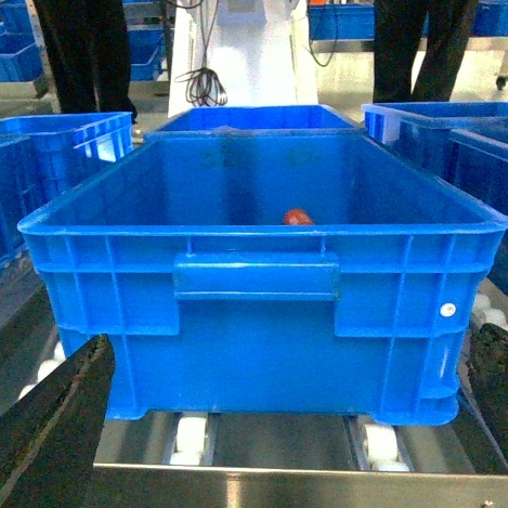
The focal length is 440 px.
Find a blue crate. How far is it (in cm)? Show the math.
Pixel: (232, 311)
Opposite edges: (38, 271), (481, 279)
Apparent span = sqrt((481 - 38)^2 + (279 - 271)^2) = 443 px
True span: about 29.0 cm
Distance = focal length * true span / apparent span = 440 * 29.0 / 443 = 28.8 cm
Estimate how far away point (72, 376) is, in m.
0.084
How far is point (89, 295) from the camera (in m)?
0.293
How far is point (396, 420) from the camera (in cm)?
32.1
